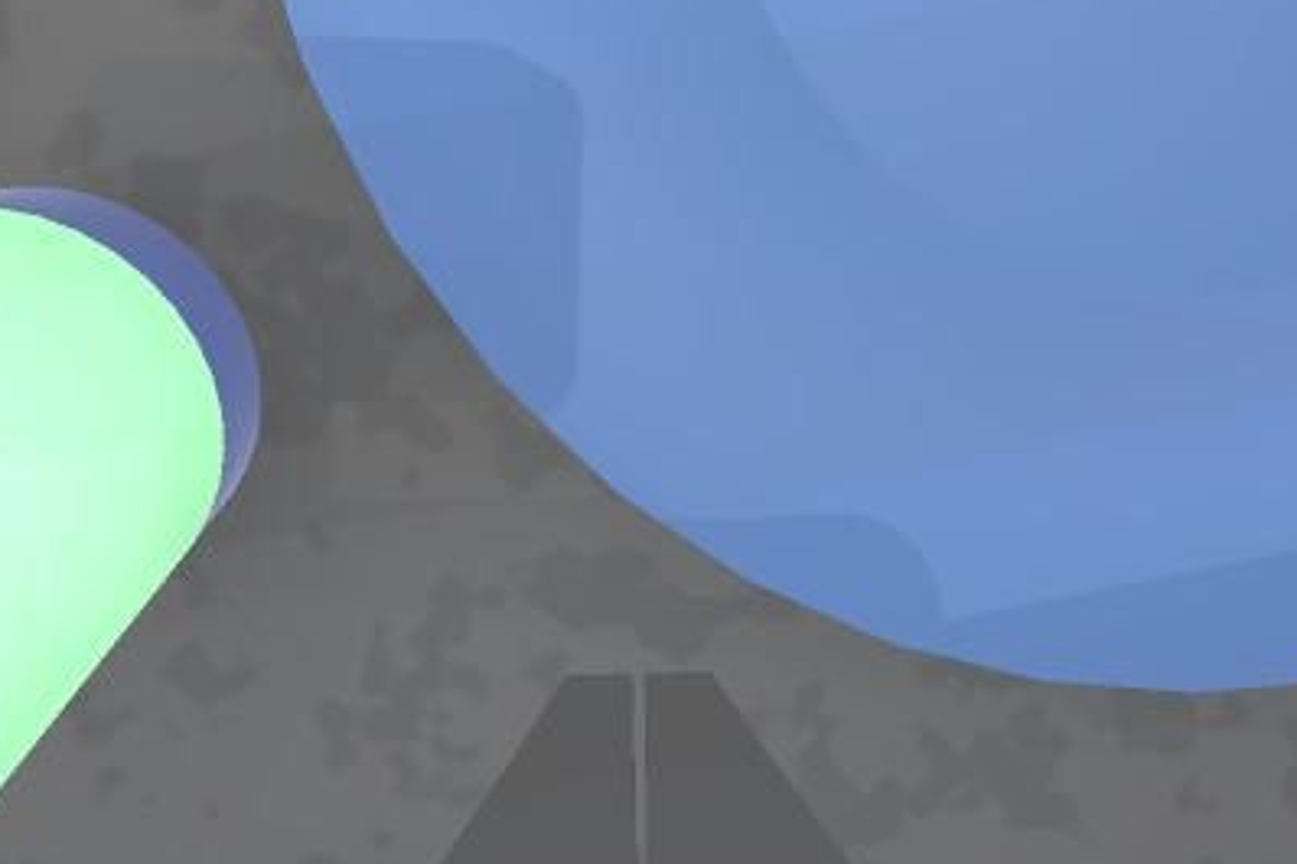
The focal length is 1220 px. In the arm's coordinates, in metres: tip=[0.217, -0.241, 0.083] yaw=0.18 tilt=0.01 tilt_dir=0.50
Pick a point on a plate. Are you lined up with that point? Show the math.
Plate: at (1034, 83)
Where the gripper would land: (631, 484)
Error right in the picture ≈ 0.045 m
Error up in the picture ≈ 0.049 m
Picture right, in the arm's axes = (cos(yaw), sin(yaw)) = (cos(0.18), sin(0.18)) = (0.984, 0.179)
Picture up, in the arm's axes = (-sin(yaw), cos(yaw)) = (-0.179, 0.984)
Move = error right * picture right + error up * picture up = 0.045 * (0.984, 0.179) + 0.049 * (-0.179, 0.984) = (0.036, 0.056) m
Target = tip + move = (0.217, -0.241) + (0.036, 0.056) = (0.253, -0.185) m
Length of the move = sqrt(0.036^2 + 0.056^2) = 0.067 m
Lined up (within 0.02 m)? 0.067 >= 0.02, so no
